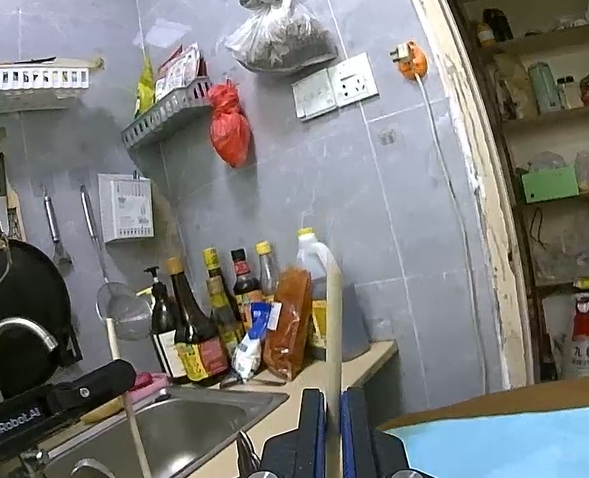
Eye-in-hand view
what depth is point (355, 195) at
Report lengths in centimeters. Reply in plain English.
Maybe 76.6 cm.
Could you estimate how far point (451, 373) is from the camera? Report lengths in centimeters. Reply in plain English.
The depth is 70.5 cm.
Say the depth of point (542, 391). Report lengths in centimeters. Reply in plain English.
Looks like 37.2 cm.
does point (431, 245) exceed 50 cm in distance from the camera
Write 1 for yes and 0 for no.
1
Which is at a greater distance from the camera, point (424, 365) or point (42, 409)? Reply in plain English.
That would be point (424, 365).
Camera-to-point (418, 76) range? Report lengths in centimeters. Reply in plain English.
The camera is 65.5 cm from point (418, 76).
